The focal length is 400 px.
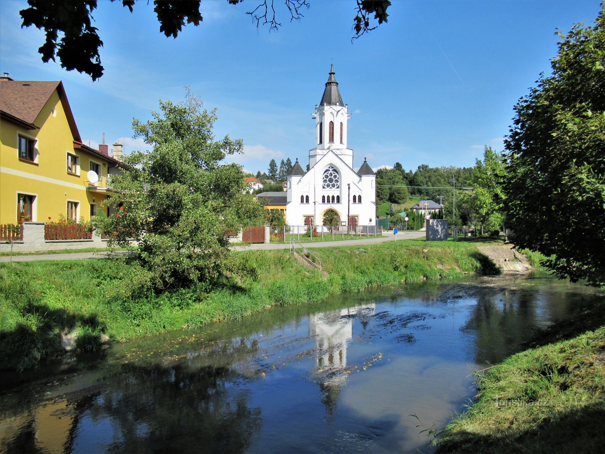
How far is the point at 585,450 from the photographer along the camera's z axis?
4539 mm

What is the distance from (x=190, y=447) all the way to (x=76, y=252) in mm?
15441

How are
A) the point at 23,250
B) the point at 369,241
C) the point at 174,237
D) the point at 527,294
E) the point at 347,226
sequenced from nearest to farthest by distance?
the point at 174,237
the point at 23,250
the point at 527,294
the point at 369,241
the point at 347,226

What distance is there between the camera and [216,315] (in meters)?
15.7

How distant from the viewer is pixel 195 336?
13633mm

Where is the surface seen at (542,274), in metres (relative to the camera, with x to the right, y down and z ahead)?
(17.43, 3.47, 29.25)

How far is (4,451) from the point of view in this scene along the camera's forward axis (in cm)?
702

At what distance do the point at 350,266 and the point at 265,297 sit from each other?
8364mm

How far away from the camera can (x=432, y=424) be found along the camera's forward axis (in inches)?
306

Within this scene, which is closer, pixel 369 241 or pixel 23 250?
pixel 23 250

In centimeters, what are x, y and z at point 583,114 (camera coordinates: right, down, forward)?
(775, -310, 1112)

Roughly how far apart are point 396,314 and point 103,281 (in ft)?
38.9

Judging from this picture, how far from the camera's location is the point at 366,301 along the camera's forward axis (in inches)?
799

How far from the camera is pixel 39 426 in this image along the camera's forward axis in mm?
7812

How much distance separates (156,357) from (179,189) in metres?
5.50

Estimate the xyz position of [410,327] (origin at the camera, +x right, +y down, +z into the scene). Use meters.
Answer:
(4.11, 3.83, 15.32)

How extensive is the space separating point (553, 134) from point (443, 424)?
26.3 feet

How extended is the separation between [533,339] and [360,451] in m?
8.06

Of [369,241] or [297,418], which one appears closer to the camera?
[297,418]

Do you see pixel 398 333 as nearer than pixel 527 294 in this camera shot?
Yes

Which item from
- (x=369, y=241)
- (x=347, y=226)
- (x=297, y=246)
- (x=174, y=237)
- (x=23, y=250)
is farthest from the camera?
(x=347, y=226)

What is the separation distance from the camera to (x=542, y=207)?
12.3 m

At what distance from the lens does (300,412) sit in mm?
8422
